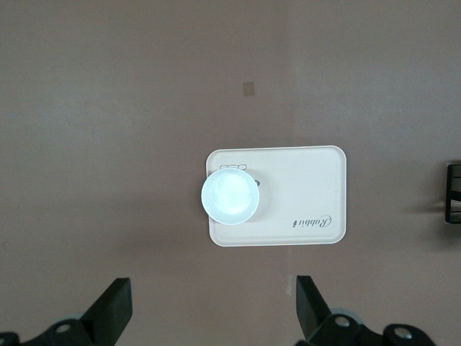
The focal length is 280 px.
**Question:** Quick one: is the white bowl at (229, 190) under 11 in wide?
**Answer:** Yes.

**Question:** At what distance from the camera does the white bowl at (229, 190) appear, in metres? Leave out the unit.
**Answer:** 0.611

